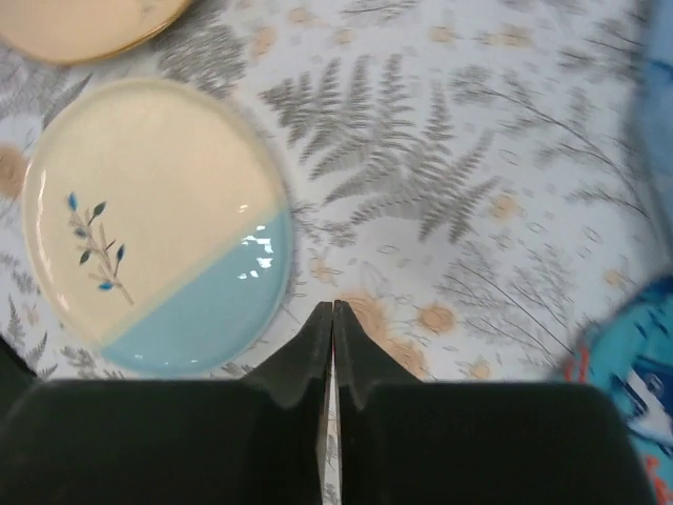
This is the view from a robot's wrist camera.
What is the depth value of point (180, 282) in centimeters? 29.4 cm
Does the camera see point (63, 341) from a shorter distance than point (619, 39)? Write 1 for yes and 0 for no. 0
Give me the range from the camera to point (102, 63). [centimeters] 28.4 cm
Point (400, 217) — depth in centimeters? 26.0 cm
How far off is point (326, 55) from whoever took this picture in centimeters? 25.3 cm
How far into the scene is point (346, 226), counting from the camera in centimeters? 26.8 cm
